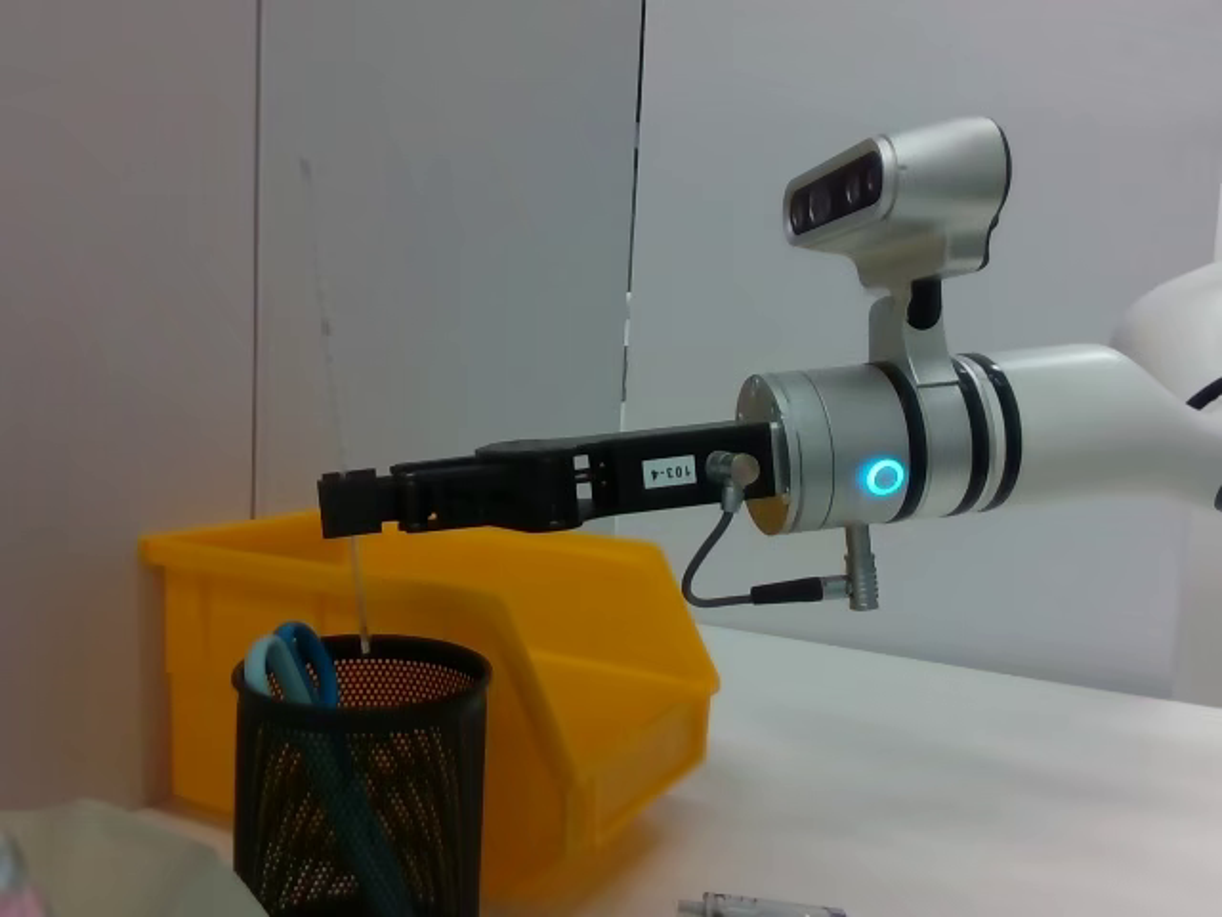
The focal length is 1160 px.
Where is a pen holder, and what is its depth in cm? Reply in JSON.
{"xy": [361, 782], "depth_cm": 34.8}
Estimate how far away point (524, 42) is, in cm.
74.1
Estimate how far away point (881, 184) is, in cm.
35.3
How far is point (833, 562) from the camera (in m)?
0.854
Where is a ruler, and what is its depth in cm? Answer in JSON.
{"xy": [335, 402], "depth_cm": 58.7}
